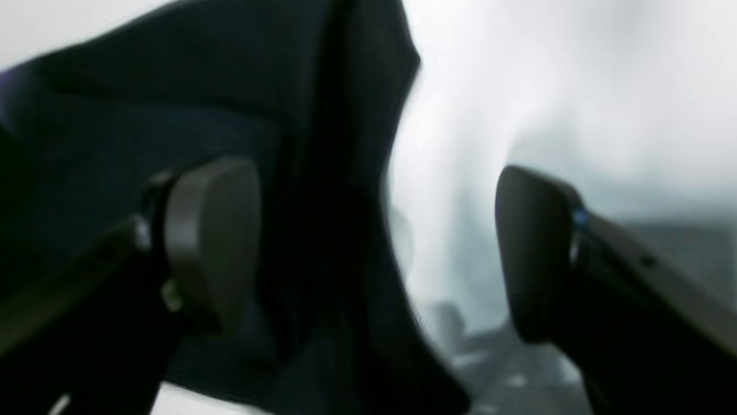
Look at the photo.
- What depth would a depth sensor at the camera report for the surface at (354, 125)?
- 6.5 in
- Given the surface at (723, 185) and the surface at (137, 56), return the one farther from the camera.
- The surface at (137, 56)
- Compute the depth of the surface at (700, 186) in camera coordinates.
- 5.5 in
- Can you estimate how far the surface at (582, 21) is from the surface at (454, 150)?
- 2.4 in
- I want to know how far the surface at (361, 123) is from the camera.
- 6.6 in
